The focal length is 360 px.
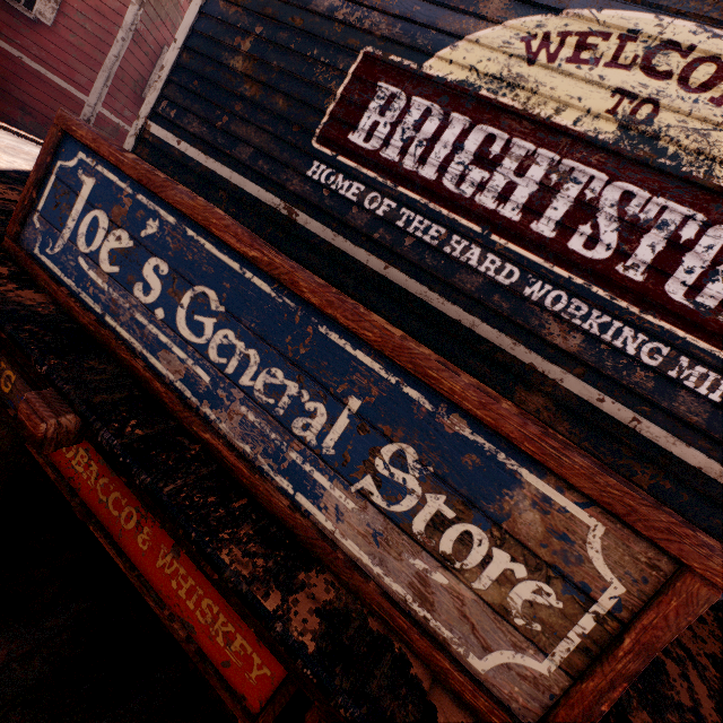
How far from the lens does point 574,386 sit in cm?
286

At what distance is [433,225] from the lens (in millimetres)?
3322

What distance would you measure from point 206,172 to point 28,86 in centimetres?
773

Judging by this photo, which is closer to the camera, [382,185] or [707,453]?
[707,453]

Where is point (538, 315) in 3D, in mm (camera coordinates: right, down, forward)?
(1463, -379, 2992)

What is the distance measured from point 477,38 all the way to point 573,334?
2778 mm

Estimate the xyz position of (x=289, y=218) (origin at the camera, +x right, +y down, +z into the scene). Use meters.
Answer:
(-0.76, -1.52, 3.83)

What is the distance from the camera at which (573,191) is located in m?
2.93

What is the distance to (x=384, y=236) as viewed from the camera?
3469 mm

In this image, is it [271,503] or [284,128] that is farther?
[284,128]

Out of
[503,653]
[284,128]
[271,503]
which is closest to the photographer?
[503,653]

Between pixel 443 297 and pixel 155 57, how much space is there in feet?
35.7

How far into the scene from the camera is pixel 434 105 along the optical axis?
335cm

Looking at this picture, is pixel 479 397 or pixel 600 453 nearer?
pixel 479 397

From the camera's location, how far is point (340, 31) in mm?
3727

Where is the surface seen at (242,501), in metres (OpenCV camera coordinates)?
(-0.48, 0.56, 1.45)

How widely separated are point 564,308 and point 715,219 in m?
1.14

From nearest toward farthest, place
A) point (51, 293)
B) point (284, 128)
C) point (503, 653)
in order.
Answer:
point (503, 653) → point (51, 293) → point (284, 128)

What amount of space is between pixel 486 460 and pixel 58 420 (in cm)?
165

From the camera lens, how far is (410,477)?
4.25 ft

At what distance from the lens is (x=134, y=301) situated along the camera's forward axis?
1.80 meters

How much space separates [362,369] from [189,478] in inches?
31.6

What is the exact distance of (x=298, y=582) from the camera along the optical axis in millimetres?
1272
